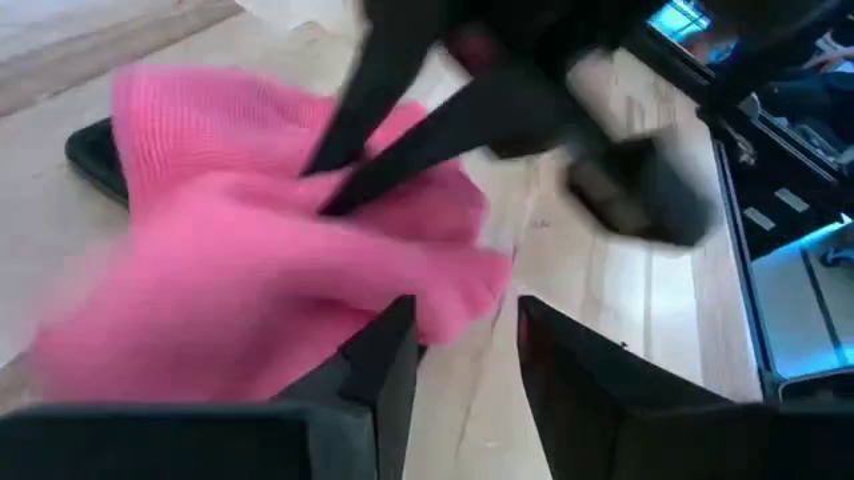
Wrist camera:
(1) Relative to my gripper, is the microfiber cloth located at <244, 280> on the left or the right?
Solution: Left.
